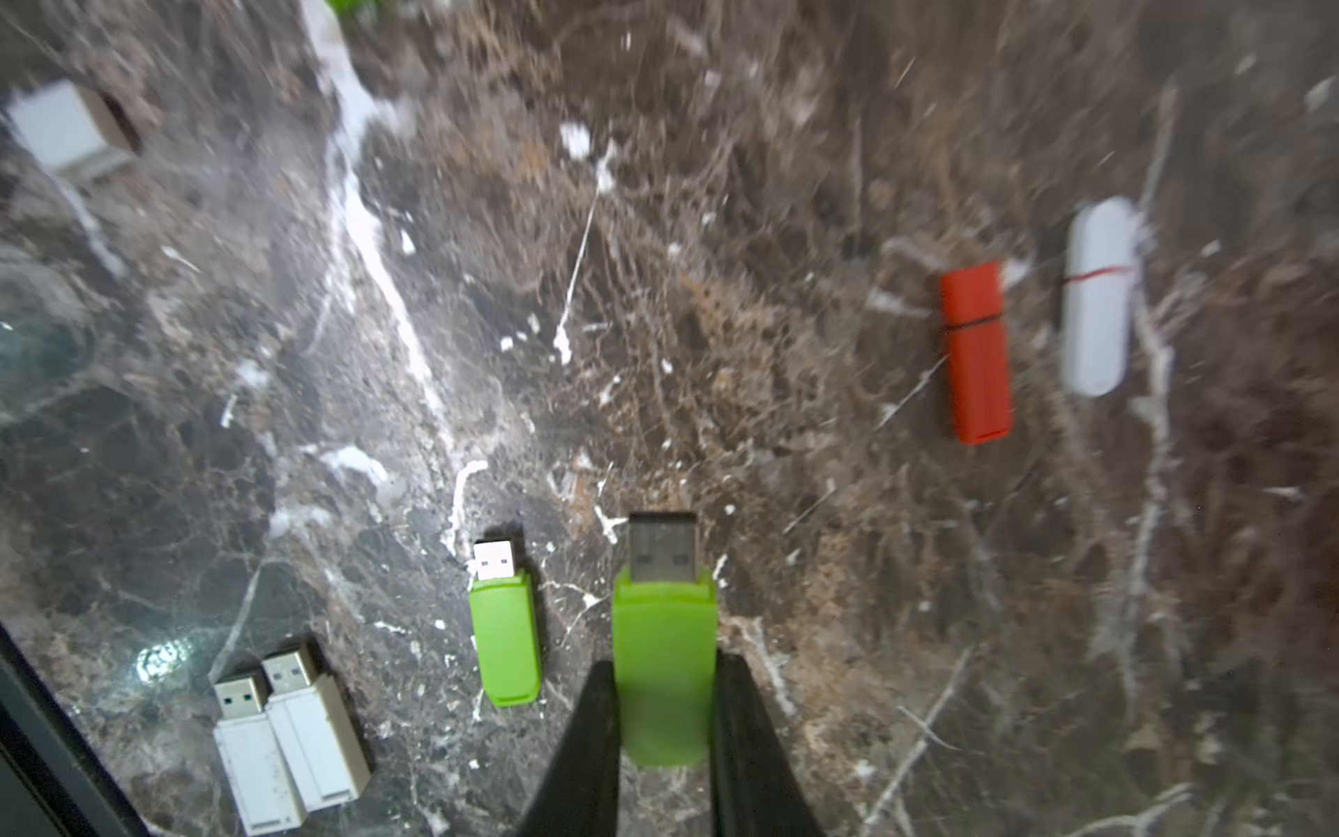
The green usb drive seen at (499,591) stays put; if you carried the red drive seen at (973,300) there, would you move it right or left across the image?
left
Hey, quick question: would the red drive seen at (973,300) be too wide for the gripper if the fingers open to 4 cm? Return a boolean.
false
Is the green usb drive seen at (499,591) narrower than a width of 0.87 cm? Return a boolean.
false
